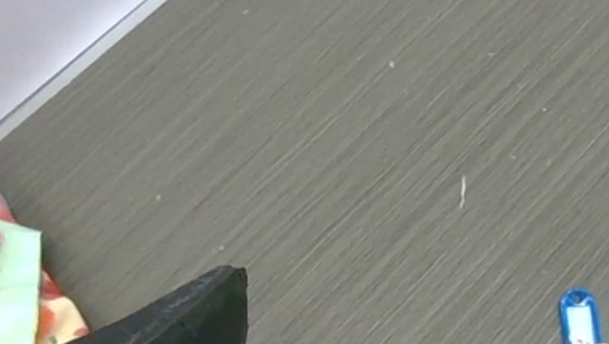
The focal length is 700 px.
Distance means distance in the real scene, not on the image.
Find the distance between the spot at (291, 151) and the spot at (105, 116). Round it.
=> 17 cm
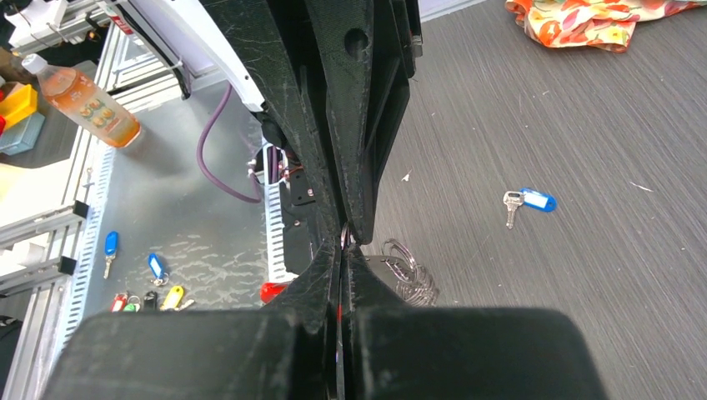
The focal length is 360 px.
Find the distance between the spot at (329, 158) and the spot at (86, 234). Round it.
=> 72 cm
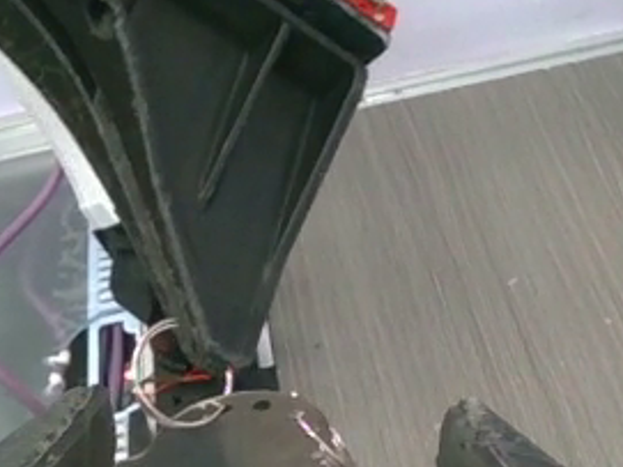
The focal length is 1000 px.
Find the distance between the spot at (334, 201) and the spot at (300, 88). Round it.
=> 52 cm
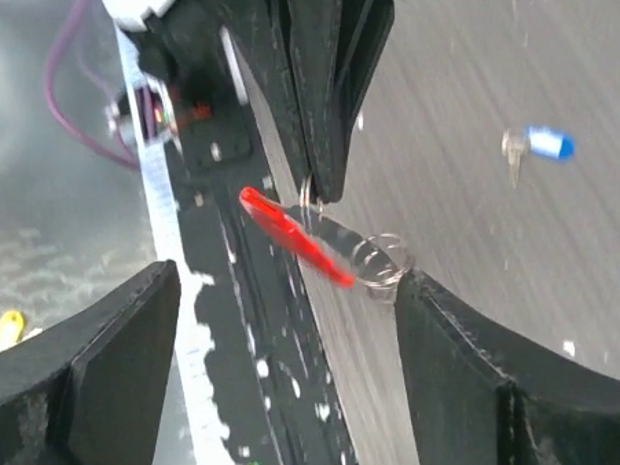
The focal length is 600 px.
Find the distance between the spot at (77, 413) and the spot at (211, 191). Round it.
=> 52 cm
